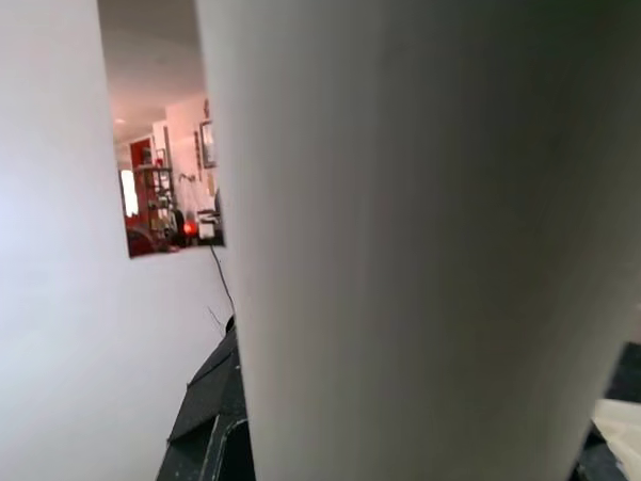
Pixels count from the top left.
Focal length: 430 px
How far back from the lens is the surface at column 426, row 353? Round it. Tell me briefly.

2 in or so.

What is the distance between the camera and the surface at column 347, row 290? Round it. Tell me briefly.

It's about 2 in away.

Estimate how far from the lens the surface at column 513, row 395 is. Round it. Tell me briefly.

Close to 2 in.

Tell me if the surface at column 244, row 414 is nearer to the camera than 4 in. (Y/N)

Y

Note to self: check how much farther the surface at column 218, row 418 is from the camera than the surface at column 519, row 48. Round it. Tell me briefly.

1 in behind.

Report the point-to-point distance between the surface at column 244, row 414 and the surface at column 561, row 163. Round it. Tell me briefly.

Just about 2 in.

